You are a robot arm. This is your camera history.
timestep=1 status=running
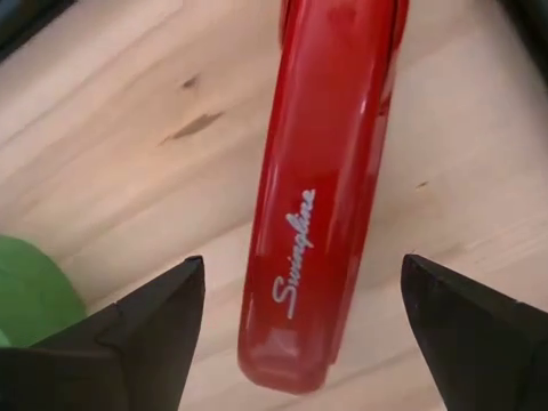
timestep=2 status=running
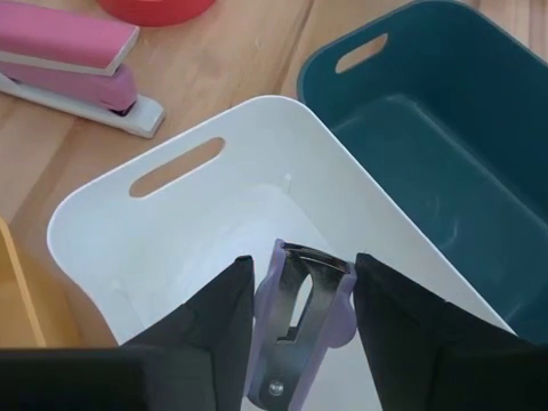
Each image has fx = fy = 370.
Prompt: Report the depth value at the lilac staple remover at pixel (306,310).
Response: 10.6 cm

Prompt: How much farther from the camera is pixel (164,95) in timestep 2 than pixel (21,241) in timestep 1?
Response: 9.0 cm

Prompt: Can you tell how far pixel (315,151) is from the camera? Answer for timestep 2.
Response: 20.4 cm

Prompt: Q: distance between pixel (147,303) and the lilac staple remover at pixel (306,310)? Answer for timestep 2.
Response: 14.3 cm

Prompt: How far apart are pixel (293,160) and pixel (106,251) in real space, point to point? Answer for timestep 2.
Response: 11.9 cm

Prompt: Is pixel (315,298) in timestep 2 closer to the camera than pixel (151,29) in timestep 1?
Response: yes

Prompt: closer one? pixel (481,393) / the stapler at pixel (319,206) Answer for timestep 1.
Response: pixel (481,393)

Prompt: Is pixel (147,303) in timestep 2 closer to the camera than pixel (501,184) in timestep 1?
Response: no

